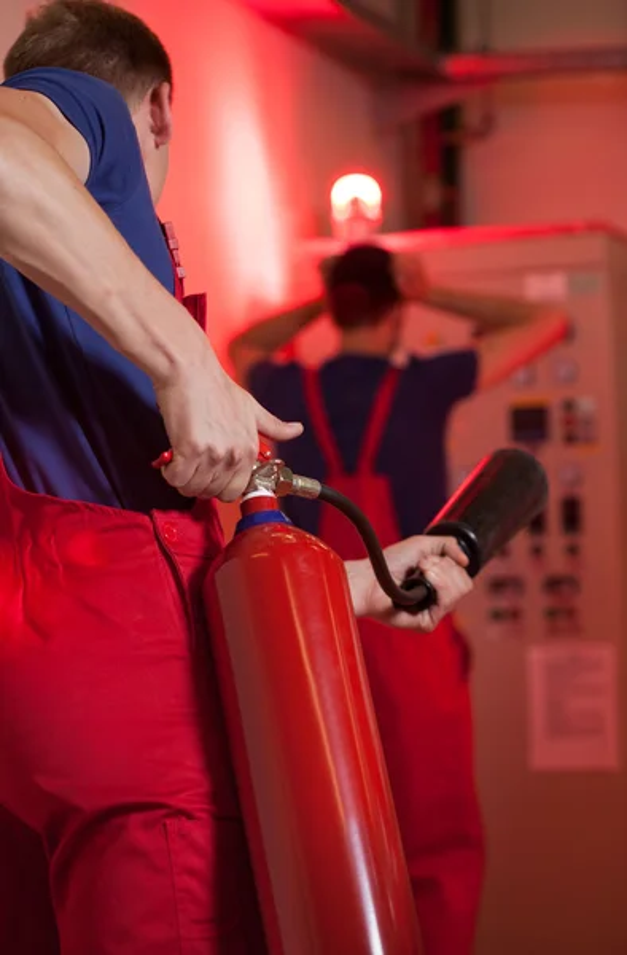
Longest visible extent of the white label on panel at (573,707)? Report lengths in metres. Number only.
0.29
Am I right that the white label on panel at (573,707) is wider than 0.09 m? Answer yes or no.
yes
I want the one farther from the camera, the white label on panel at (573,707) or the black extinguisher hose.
white label on panel
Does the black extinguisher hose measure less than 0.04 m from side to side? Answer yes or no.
yes
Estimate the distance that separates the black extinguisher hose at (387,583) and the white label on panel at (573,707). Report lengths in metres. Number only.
2.17
